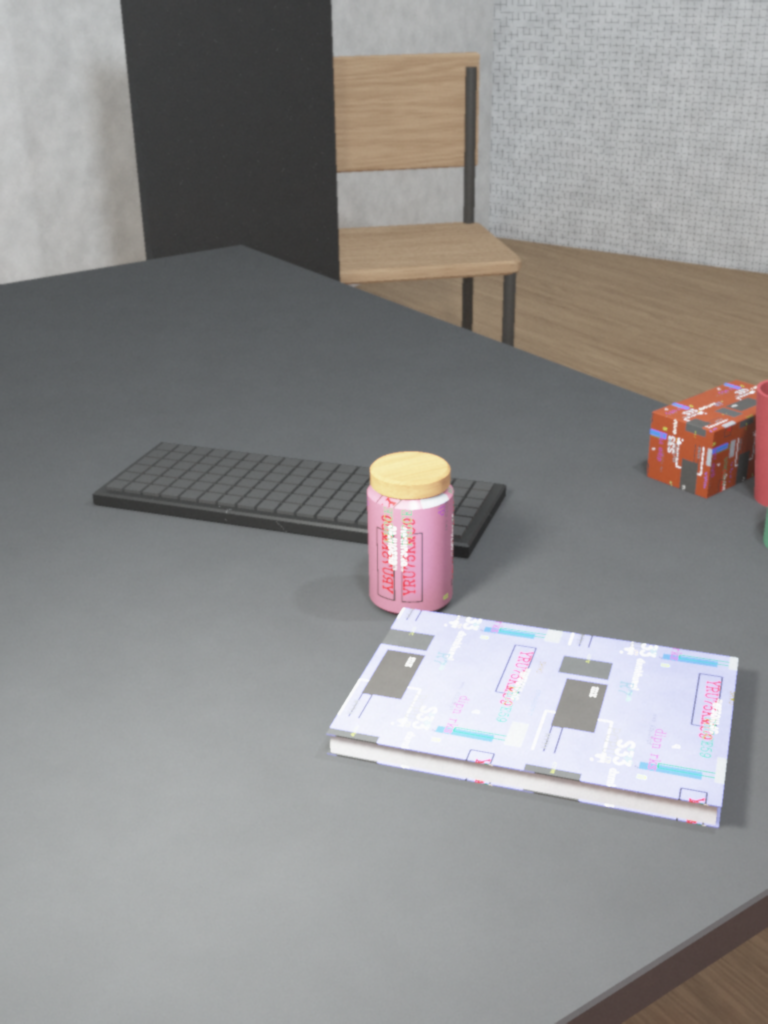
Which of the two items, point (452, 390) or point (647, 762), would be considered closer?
point (647, 762)

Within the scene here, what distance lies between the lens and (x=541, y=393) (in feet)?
4.483

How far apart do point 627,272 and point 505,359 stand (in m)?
2.989

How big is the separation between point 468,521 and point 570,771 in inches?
13.56

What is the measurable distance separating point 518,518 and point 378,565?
0.688 feet

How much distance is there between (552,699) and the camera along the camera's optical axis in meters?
0.792

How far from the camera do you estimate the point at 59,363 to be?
1.490 meters

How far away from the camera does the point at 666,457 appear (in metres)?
1.127

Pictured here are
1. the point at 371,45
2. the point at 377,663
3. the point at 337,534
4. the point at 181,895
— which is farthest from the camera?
the point at 371,45

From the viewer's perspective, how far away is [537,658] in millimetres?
837

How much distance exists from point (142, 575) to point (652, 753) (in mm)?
451

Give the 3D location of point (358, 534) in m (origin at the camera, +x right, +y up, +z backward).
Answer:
(-0.022, -0.019, -1.030)

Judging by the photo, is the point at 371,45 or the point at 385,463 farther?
the point at 371,45

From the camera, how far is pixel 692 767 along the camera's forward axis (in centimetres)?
72.6

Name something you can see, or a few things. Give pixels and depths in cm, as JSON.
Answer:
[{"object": "jar", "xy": [410, 532], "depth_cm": 88.5}, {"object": "book", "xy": [546, 714], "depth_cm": 77.7}]

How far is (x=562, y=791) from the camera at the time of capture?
72.5 centimetres

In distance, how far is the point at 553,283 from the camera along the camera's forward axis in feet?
13.717

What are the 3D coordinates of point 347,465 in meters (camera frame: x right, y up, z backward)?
(-0.035, 0.044, -1.146)
